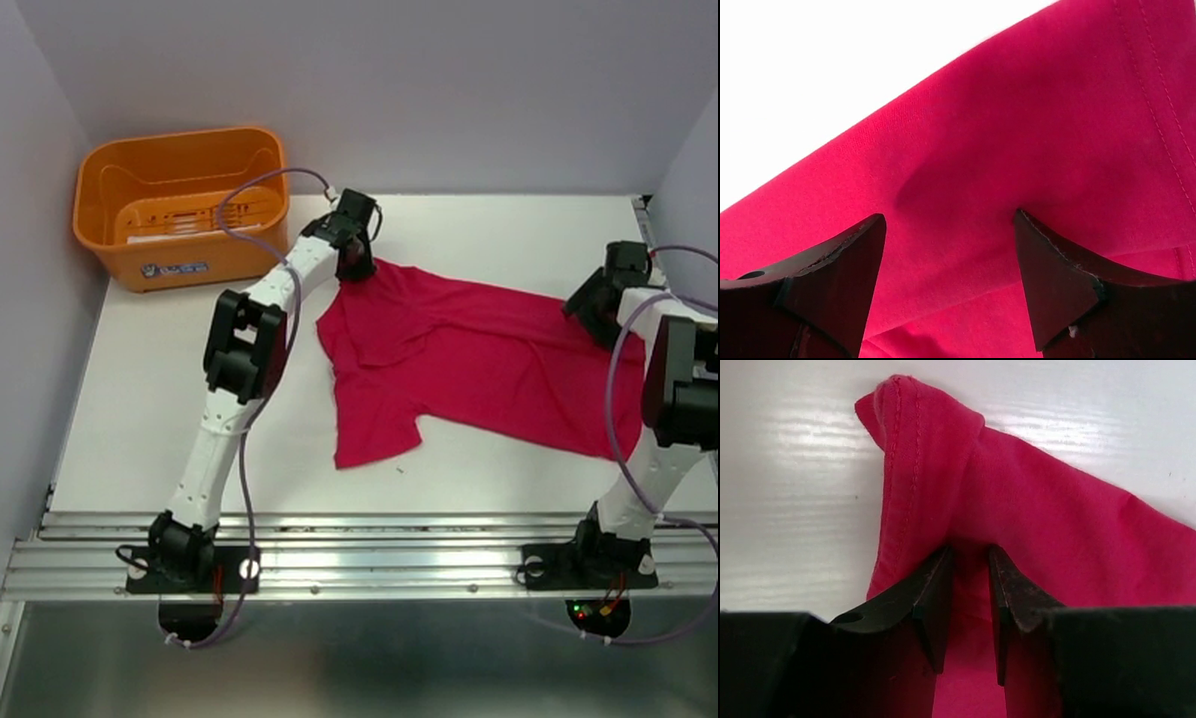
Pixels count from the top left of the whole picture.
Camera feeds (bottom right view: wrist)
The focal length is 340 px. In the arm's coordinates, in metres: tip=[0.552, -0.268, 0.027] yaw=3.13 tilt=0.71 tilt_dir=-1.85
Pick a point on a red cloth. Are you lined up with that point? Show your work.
Red cloth: pixel (1067, 535)
Where the gripper would land, going straight down: (969, 550)
Gap right in the picture ≈ 0.044 m
Gap up in the picture ≈ 0.006 m
Picture right, in the arm's axes = (cos(yaw), sin(yaw)) = (cos(3.13), sin(3.13)) = (-1.000, 0.012)
Picture up, in the arm's axes = (-sin(yaw), cos(yaw)) = (-0.012, -1.000)
Move = gap right · picture right + gap up · picture up = 0.044 · (-1.000, 0.012) + 0.006 · (-0.012, -1.000) = (-0.044, -0.005) m
Goal = tip + move = (0.552, -0.268) + (-0.044, -0.005) = (0.508, -0.273) m
Distance to move = √((-0.044)² + (-0.005)²) = 0.044 m
Lined up (within 0.02 m)? 0.044 ≥ 0.02, so no
